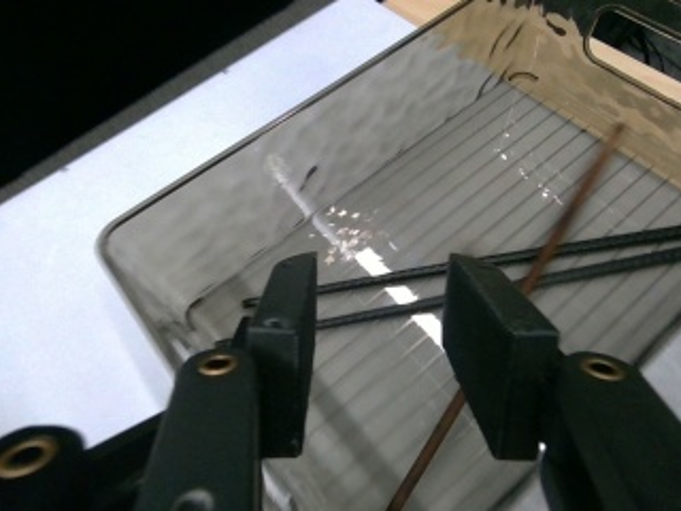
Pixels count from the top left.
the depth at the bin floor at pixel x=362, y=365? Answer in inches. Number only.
8.4

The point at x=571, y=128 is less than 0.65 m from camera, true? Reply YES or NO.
YES

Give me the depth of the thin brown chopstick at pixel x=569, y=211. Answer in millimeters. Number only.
241

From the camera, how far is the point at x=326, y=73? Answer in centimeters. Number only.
31.1

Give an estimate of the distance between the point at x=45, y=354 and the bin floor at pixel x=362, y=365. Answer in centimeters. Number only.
16.3

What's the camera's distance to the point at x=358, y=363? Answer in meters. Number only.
0.214

